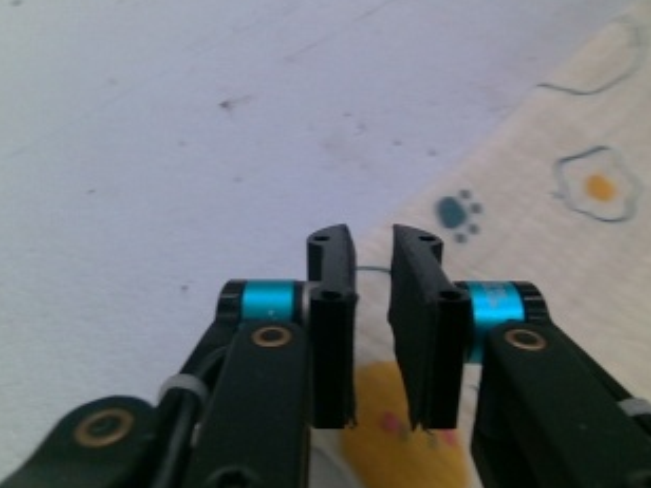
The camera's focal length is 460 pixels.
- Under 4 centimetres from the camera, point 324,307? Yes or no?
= No
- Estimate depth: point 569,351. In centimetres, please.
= 6.3
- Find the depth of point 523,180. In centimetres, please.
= 17.0
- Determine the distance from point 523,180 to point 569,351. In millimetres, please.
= 121
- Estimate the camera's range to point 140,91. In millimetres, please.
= 203
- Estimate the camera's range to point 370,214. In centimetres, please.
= 16.2
